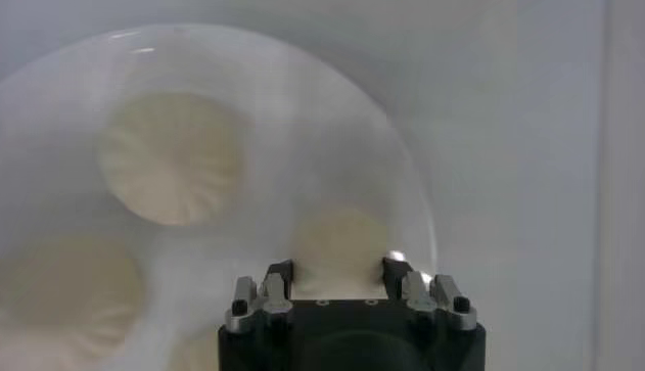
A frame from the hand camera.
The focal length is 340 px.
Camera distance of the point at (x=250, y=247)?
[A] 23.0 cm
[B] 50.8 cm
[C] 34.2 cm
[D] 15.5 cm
A
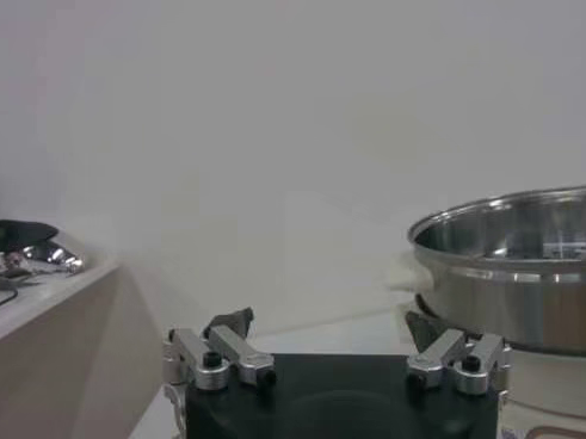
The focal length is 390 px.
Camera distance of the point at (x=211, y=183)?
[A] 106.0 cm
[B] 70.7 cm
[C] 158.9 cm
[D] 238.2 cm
B
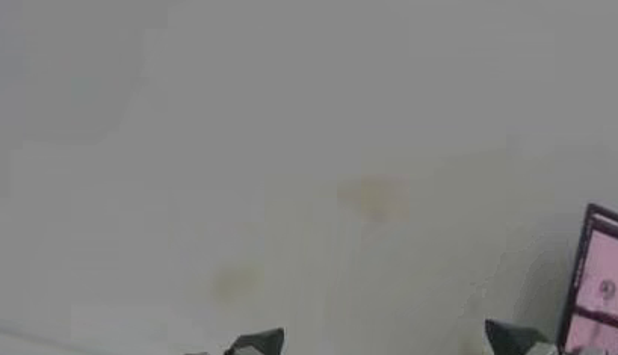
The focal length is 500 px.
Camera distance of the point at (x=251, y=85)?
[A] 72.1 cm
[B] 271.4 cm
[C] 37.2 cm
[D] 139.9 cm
A
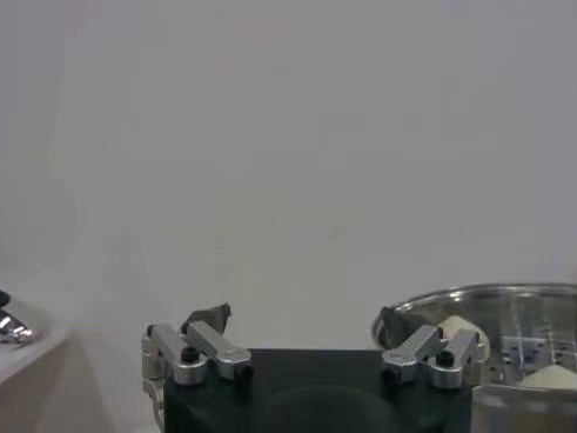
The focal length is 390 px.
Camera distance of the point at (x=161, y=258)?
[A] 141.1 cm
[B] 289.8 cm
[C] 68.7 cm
C
